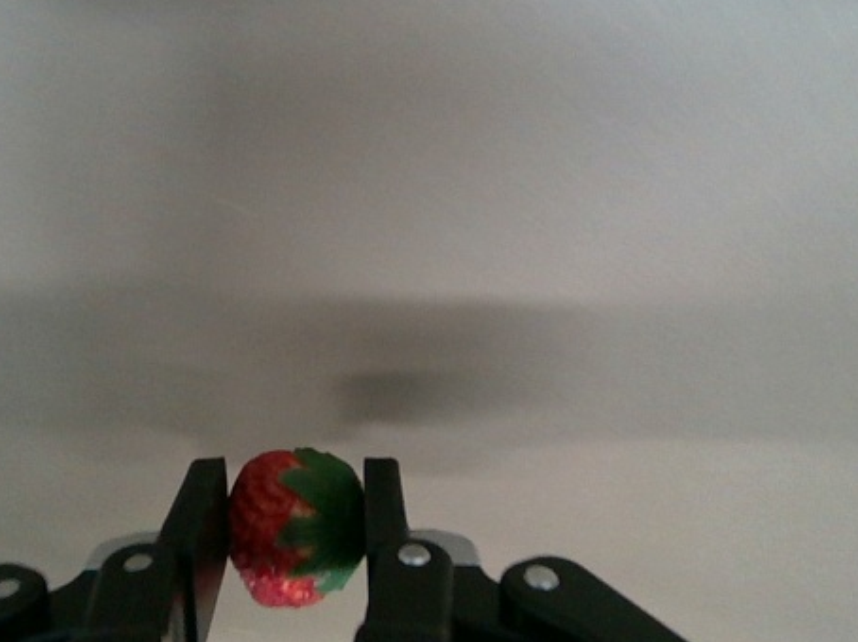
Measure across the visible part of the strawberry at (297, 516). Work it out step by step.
True size ≈ 3.0 cm
Edge pixels: (297, 448), (297, 607)
Size in the image = 607 − 448 = 159 px
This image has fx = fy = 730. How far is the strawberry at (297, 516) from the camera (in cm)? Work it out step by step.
Depth = focal length × true size / size in the image = 730 × 3.0 / 159 = 13.8 cm
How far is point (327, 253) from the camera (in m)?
0.17
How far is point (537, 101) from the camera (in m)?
0.15
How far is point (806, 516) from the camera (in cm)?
19.1
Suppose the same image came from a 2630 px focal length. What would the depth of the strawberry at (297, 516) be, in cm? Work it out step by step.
Depth = focal length × true size / size in the image = 2630 × 3.0 / 159 = 49.6 cm
